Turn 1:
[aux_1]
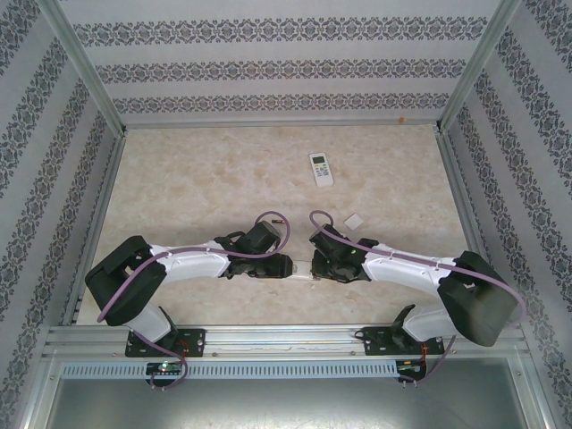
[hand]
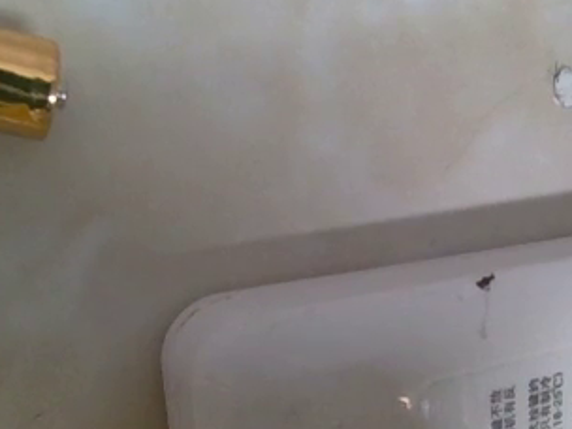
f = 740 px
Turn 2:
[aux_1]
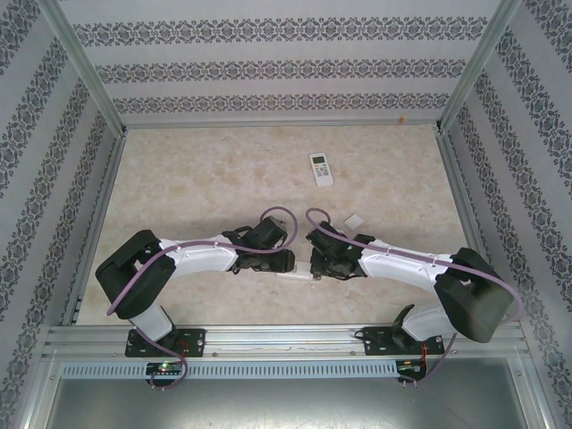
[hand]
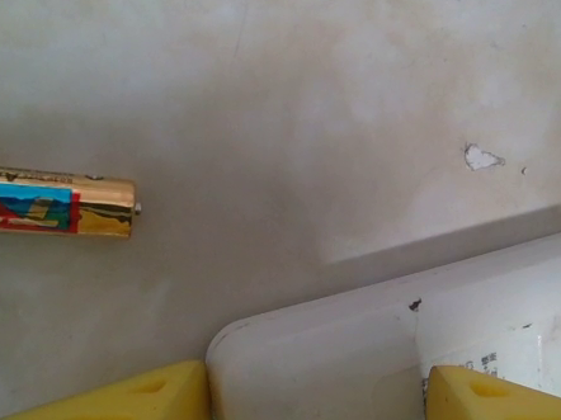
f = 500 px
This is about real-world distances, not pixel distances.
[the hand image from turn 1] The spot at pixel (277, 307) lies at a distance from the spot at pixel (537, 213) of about 51 millimeters.
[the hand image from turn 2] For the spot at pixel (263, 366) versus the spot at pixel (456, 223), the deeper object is the spot at pixel (456, 223).
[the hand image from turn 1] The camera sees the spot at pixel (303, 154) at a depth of 97 millimeters.
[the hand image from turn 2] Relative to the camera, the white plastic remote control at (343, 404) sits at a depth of 91 millimeters.
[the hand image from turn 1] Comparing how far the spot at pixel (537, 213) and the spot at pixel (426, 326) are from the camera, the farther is the spot at pixel (537, 213).
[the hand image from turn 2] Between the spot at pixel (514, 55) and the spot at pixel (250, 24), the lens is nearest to the spot at pixel (250, 24).
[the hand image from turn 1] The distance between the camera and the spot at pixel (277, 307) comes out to 84 millimeters.
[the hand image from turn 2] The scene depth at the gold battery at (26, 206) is 76 millimeters.
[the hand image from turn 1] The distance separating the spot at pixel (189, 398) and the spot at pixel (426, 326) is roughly 29 millimeters.
